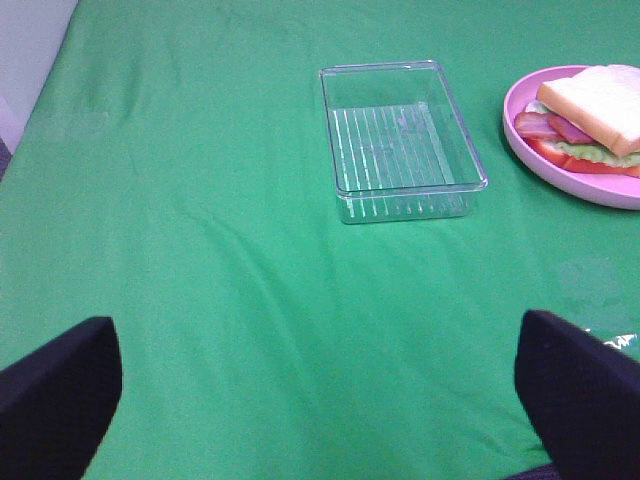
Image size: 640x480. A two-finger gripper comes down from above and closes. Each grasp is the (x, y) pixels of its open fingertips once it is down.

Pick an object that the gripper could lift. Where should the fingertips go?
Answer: [[423, 129], [474, 134]]

